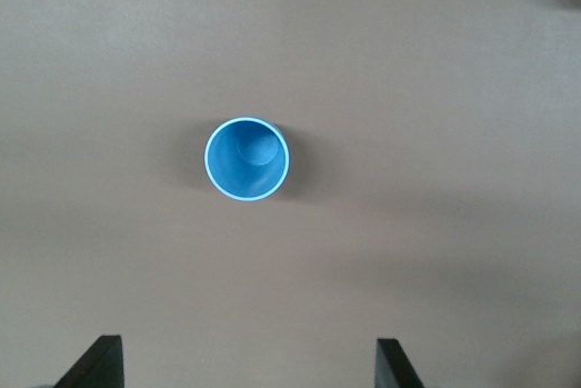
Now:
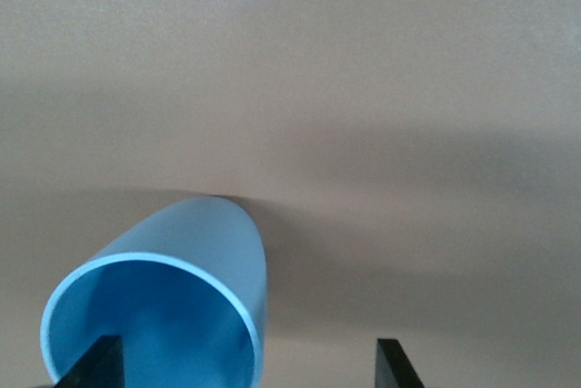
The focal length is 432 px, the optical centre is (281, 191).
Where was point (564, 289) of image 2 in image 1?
[432, 172]
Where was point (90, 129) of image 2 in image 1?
[201, 87]
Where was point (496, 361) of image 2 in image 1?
[401, 213]
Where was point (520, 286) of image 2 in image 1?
[410, 170]
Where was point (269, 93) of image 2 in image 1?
[287, 71]
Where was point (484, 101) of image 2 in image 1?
[387, 76]
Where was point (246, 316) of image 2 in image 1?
[283, 140]
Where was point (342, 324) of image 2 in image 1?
[321, 191]
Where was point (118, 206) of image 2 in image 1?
[211, 126]
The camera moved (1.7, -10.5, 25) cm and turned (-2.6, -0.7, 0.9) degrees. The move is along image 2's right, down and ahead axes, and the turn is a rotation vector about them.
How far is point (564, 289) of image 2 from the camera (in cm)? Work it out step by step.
Same point in image 1: (432, 172)
Lens distortion: small
Without the rotation = (432, 172) rotated by (2.6, 0.7, -0.9) degrees = (438, 150)
Shift in y = 150 − 289 = -139 px
Pixels from centre = 150 − 191 = -41 px
Depth = (focal length × move down − pixels from centre × move ahead) ÷ shift = (432 × (-10.5) − (-41) × 25) ÷ (-139) = (-4536 − (-1025)) ÷ (-139) = -3511 ÷ (-139) = 25.3 cm
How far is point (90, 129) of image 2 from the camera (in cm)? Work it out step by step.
Same point in image 1: (201, 87)
Lens distortion: small
Without the rotation = (201, 87) rotated by (2.6, 0.7, -0.9) degrees = (204, 68)
Shift in x = 204 − 90 = 114 px
Pixels from centre = 204 − 281 = -77 px
Depth = (focal length × move right − pixels from centre × move ahead) ÷ shift = (432 × 1.7 − (-77) × 25) ÷ 114 = (734.4 − (-1925)) ÷ 114 = 2659.4 ÷ 114 = 23.3 cm
